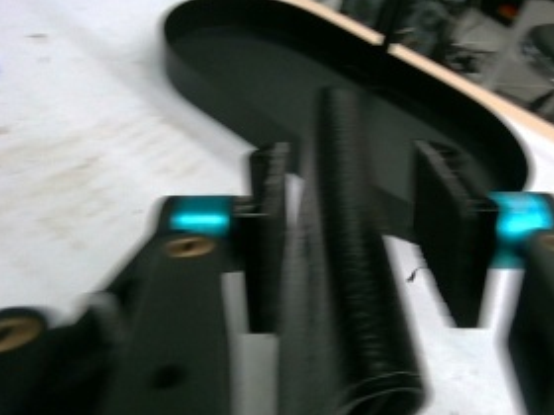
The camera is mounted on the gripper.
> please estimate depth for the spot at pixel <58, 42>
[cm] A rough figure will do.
34
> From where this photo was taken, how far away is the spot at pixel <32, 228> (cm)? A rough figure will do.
22
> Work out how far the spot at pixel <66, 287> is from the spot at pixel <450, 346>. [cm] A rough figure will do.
18
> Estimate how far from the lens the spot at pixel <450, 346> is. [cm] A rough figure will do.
21
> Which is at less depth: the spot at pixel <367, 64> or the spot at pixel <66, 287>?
spot at pixel <66, 287>
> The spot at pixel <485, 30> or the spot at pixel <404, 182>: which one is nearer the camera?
spot at pixel <404, 182>
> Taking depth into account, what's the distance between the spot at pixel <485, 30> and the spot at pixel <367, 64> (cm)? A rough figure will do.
214
